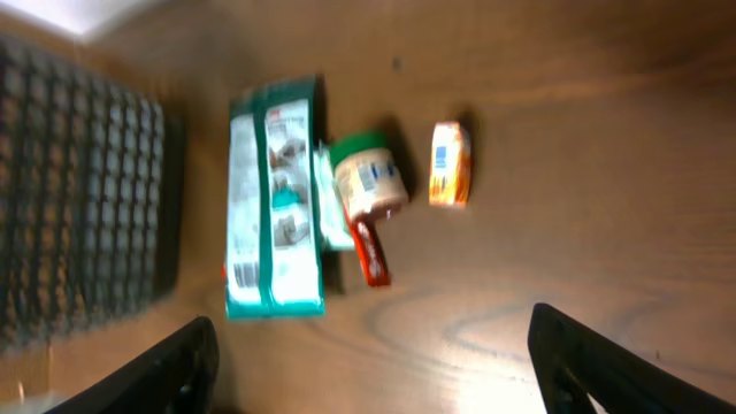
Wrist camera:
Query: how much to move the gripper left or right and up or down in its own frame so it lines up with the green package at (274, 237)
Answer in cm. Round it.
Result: 11 to the left, 15 down
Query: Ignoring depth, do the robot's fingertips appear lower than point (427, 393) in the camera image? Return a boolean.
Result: False
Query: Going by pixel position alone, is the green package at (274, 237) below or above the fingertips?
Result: Above
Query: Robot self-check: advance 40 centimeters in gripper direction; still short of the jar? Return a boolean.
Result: False
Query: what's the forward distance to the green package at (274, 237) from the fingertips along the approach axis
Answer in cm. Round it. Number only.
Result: 32
